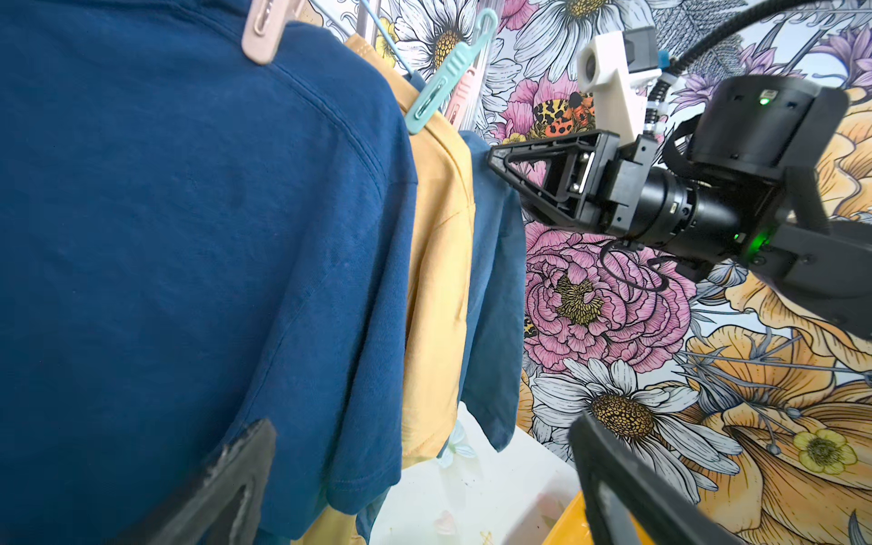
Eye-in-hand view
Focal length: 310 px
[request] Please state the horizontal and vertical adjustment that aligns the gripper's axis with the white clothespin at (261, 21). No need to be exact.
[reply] left: 7 cm, then up: 12 cm
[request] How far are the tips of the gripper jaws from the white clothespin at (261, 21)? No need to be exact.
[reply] around 17 cm
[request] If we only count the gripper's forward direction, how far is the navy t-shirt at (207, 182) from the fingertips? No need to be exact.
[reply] around 9 cm
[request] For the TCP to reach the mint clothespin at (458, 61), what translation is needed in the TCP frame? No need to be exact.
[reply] right: 2 cm, then up: 10 cm, then forward: 12 cm
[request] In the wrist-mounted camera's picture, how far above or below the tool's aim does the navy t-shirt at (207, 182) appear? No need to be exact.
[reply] up: 5 cm
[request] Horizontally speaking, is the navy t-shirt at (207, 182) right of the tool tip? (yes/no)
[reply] no
